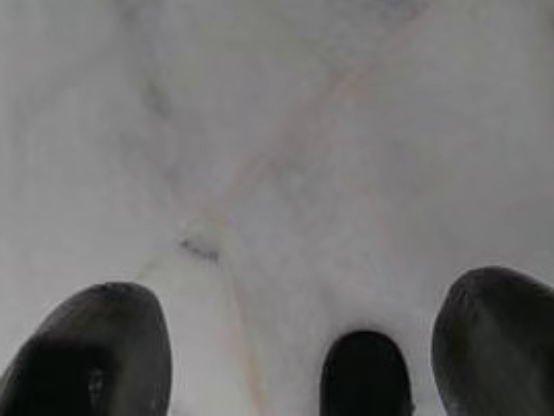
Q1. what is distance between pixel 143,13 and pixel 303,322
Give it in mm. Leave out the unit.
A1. 296

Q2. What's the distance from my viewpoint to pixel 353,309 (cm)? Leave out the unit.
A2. 69.0

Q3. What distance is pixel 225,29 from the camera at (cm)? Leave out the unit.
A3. 72.1

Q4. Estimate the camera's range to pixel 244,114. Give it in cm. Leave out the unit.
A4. 71.1

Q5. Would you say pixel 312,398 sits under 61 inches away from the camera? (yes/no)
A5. yes

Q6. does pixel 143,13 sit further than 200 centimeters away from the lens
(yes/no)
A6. no

